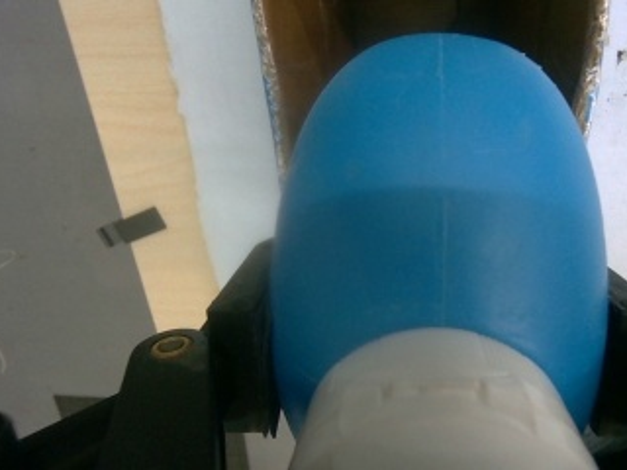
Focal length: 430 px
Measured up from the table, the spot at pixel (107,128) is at 0 millimetres.
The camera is 317 millimetres above the table.
